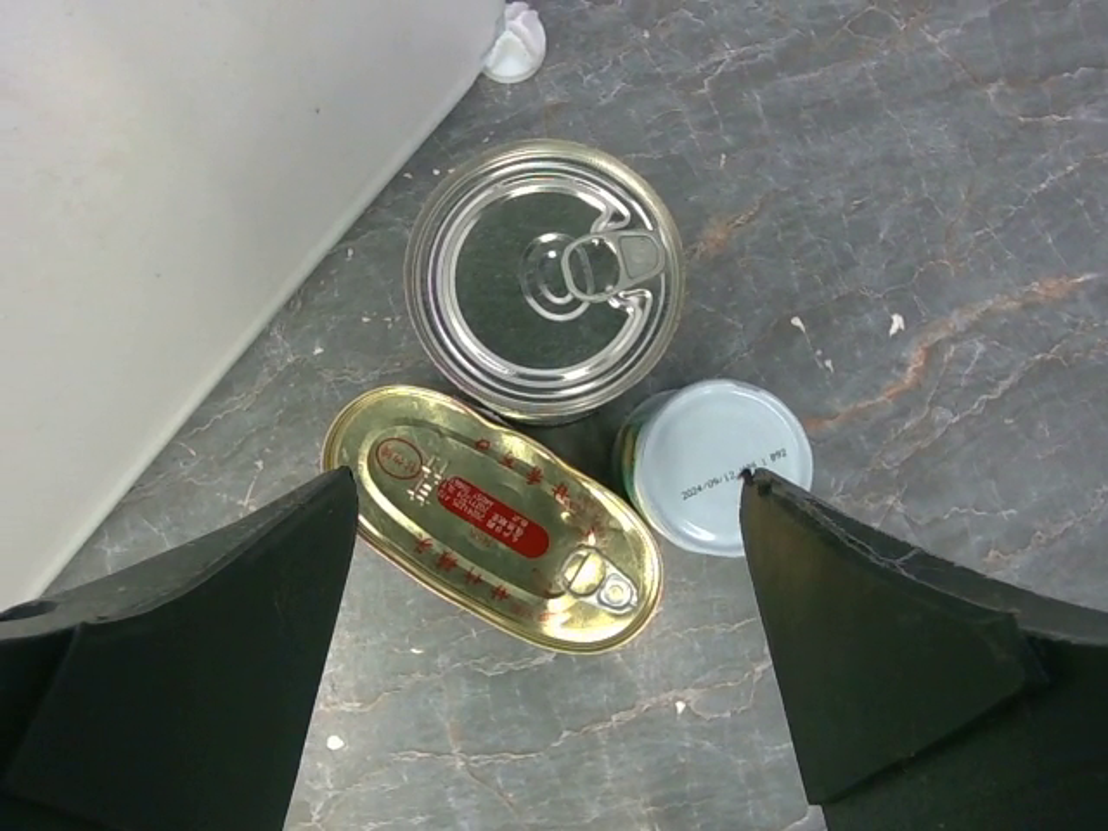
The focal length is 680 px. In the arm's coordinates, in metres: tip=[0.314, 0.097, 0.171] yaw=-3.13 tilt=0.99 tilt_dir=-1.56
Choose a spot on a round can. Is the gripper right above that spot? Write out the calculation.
Round can: pixel (689, 440)
Where the gripper would land: (547, 489)
Gap right in the image: about 0.051 m
Gap up in the image: about 0.017 m
Image right, in the arm's axes = (cos(yaw), sin(yaw)) = (cos(-3.13), sin(-3.13)) = (-1.000, -0.012)
Image up, in the arm's axes = (-sin(yaw), cos(yaw)) = (0.012, -1.000)
Move = gap right * image right + gap up * image up = 0.051 * (-1.000, -0.012) + 0.017 * (0.012, -1.000) = (-0.051, -0.018) m
Target = tip + move = (0.314, 0.097) + (-0.051, -0.018) = (0.263, 0.079) m
Distance to move = sqrt((-0.051)^2 + (-0.018)^2) = 0.054 m
Lined up (within 0.02 m)? 0.054 >= 0.02, so no
